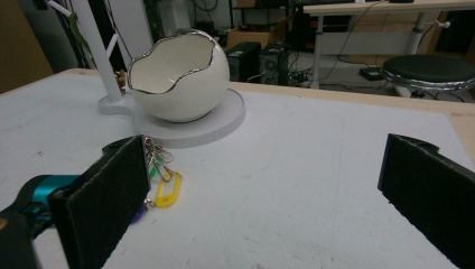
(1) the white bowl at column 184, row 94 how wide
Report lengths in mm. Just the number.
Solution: 121
